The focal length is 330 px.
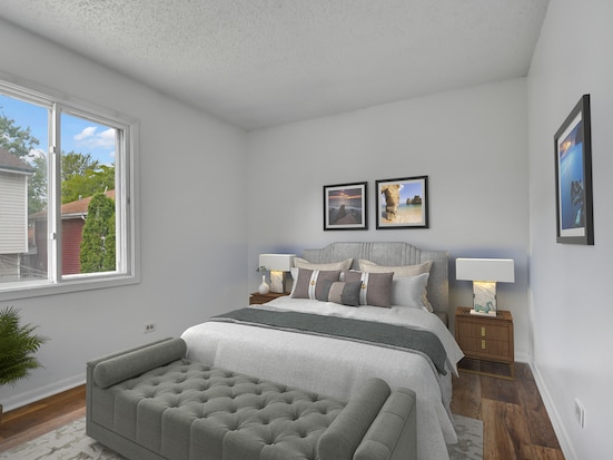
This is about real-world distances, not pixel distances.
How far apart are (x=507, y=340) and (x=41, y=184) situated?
434 cm

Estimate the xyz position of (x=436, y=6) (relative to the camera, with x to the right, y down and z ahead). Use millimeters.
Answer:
(934, -1610, 2438)

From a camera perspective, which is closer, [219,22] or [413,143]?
[219,22]

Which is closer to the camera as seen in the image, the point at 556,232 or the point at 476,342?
the point at 556,232

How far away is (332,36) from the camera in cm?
274

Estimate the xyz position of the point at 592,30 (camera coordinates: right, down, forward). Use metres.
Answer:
(1.32, -0.92, 1.59)

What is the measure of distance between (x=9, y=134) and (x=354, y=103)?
11.3 ft

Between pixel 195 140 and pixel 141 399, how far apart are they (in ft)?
10.6

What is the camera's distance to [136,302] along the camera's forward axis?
342 centimetres

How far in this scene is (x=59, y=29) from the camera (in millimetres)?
2563

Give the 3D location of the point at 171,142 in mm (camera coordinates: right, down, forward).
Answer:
(-1601, -1040, 3889)

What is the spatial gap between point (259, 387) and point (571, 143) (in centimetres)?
220

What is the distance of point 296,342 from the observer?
7.33 feet

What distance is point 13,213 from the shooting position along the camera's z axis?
8.44 ft

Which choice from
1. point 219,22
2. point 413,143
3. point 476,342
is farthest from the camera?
point 413,143

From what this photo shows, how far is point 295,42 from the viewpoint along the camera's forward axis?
2825 millimetres

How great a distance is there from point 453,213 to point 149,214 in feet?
11.1

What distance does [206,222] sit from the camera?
4.35 meters

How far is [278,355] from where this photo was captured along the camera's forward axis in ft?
7.08

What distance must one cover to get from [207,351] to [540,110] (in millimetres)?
3263

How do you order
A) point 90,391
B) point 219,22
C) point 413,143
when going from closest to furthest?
1. point 90,391
2. point 219,22
3. point 413,143

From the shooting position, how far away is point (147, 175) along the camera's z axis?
359 cm

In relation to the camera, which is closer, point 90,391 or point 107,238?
point 90,391
